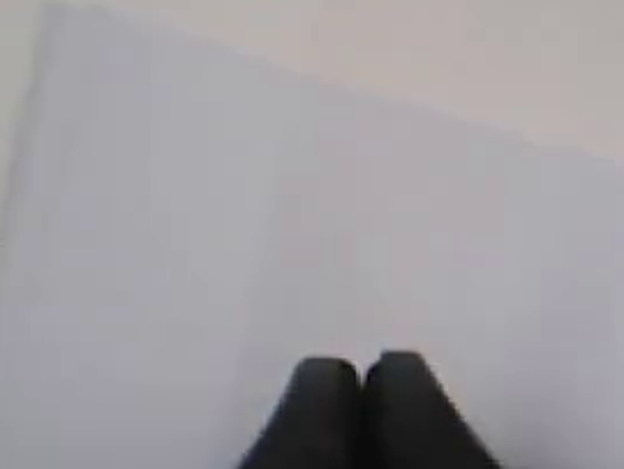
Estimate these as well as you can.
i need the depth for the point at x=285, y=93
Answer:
roughly 0.355 meters
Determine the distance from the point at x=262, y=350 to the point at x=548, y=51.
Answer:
roughly 0.161 meters
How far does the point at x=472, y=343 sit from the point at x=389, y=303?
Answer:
roughly 0.034 meters
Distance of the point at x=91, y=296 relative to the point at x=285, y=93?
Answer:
roughly 0.090 meters
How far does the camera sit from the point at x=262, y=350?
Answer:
roughly 0.337 meters
